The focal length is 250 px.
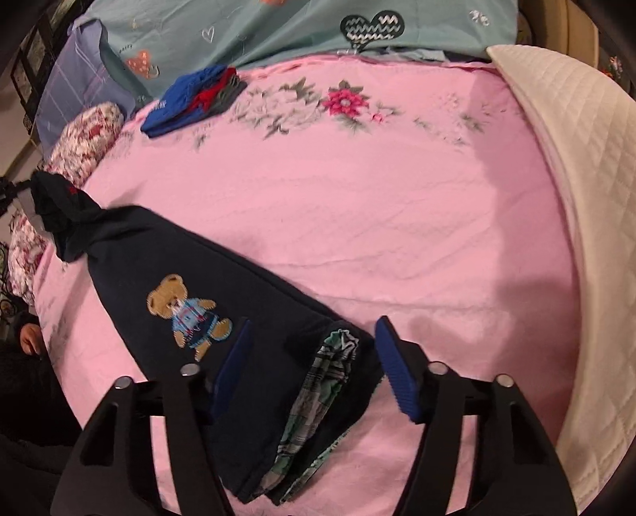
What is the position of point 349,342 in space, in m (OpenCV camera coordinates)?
(0.019, 0.045, 0.124)

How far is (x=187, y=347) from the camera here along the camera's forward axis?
156 mm

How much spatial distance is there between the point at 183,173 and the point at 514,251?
0.427 meters

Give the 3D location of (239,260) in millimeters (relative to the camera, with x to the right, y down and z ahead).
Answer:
(-64, 1, 201)

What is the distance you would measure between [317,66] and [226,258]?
18.38 inches

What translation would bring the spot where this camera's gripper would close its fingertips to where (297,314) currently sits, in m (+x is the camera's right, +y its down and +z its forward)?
(-0.013, 0.001, 0.032)

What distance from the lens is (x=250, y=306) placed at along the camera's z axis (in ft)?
0.557

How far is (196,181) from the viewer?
295mm

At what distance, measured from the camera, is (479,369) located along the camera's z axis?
12.6cm

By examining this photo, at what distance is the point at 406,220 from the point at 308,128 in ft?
0.642

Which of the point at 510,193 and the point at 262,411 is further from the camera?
the point at 510,193

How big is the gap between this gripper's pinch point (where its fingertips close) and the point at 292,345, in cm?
3.2

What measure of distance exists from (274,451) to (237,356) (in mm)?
79

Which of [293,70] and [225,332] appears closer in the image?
[225,332]

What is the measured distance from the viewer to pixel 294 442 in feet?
0.358

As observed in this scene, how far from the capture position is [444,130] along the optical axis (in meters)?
0.270

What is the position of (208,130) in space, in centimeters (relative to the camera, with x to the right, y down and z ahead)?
(-19.7, -23.9, 37.8)

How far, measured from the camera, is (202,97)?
0.366m

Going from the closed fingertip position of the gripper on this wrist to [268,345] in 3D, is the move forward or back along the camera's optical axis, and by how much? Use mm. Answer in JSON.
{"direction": "forward", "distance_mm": 23}

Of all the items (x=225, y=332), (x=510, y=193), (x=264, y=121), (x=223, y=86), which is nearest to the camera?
(x=225, y=332)

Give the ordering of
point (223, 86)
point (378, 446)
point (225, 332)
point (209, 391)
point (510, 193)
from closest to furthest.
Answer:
1. point (209, 391)
2. point (378, 446)
3. point (225, 332)
4. point (510, 193)
5. point (223, 86)

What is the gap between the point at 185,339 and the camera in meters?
0.158

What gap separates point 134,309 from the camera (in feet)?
0.585

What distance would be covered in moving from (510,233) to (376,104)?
10.82 inches

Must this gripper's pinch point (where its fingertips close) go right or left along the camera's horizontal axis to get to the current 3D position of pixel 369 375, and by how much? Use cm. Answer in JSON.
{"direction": "right", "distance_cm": 3.0}

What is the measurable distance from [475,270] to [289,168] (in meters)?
0.219
